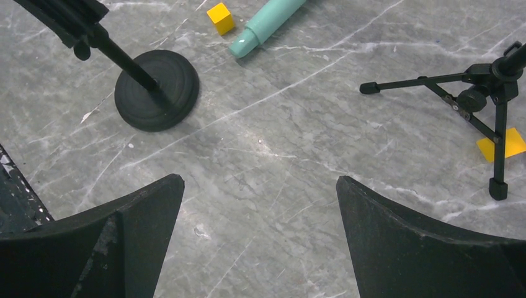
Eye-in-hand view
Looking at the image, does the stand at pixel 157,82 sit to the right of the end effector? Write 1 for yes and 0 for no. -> 0
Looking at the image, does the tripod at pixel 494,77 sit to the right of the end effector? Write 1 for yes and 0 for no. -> 1
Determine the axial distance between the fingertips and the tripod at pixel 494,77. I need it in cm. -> Something like 10.8 cm.
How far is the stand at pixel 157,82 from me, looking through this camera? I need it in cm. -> It's about 34.7 cm away.
